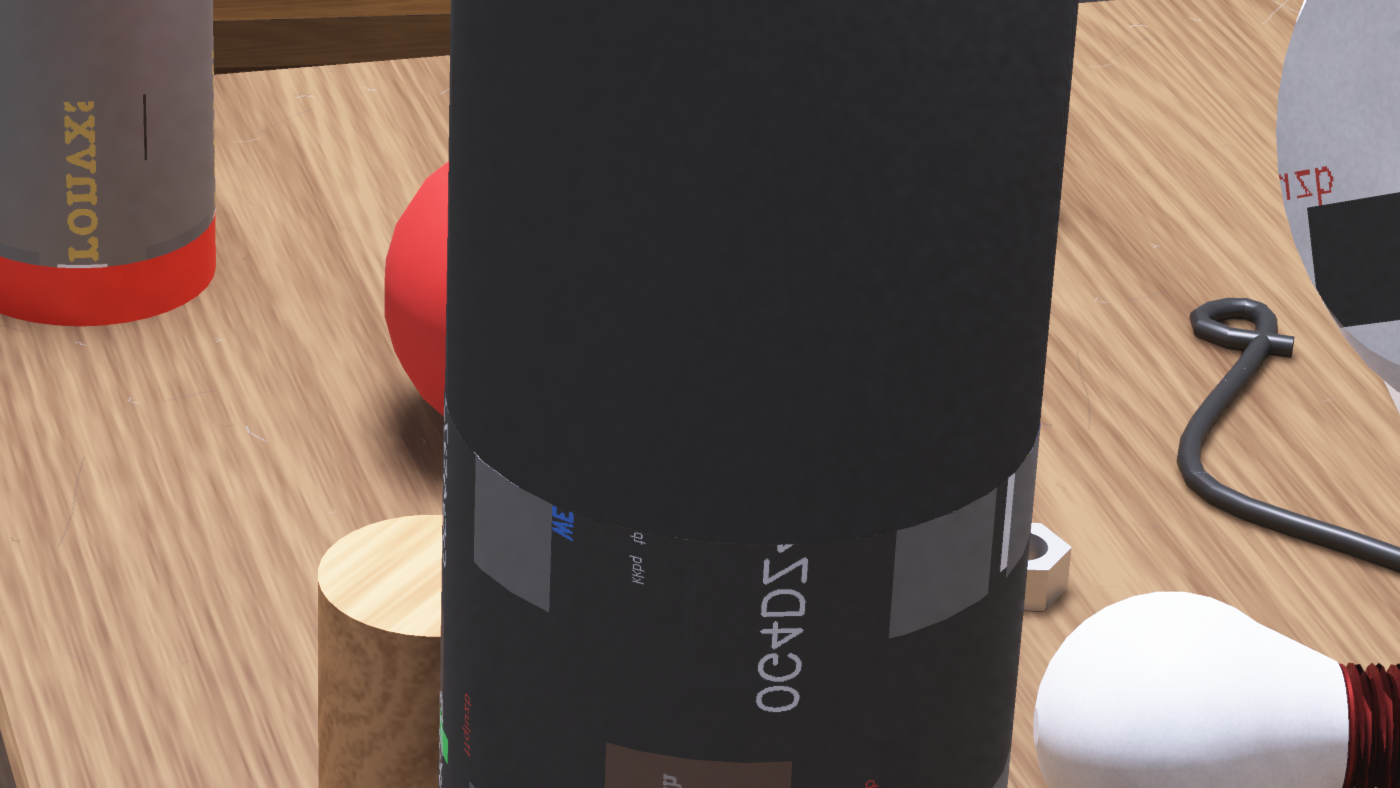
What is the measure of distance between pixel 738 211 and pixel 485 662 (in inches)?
3.62

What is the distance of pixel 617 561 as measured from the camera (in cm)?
58.8

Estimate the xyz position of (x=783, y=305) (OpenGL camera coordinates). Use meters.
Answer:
(0.011, 0.012, -0.565)

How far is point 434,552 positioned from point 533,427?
0.124 meters

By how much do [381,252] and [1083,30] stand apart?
0.235 meters

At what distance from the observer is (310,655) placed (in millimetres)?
843

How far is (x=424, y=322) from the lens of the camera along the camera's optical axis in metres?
0.891

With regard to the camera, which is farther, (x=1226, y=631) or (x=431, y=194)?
(x=431, y=194)

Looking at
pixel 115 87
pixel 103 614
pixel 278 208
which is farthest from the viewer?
pixel 278 208

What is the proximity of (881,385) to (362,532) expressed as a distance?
16.2cm

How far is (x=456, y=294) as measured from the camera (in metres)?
0.599

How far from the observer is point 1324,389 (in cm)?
96.2

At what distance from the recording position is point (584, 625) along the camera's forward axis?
595 mm

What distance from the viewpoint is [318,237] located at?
3.312 ft

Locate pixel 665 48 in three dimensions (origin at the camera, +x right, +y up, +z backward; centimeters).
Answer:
(-0.5, 4.5, -54.9)

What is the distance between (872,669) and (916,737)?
17 mm

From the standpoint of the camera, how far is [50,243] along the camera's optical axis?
0.954 metres

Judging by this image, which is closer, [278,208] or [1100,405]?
[1100,405]

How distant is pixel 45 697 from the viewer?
0.826 meters

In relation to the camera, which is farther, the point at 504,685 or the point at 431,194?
the point at 431,194

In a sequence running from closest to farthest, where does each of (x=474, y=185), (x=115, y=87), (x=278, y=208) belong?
(x=474, y=185), (x=115, y=87), (x=278, y=208)

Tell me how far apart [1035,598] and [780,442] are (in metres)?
0.301

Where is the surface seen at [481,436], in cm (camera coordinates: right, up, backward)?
(-3.1, -0.6, -59.9)
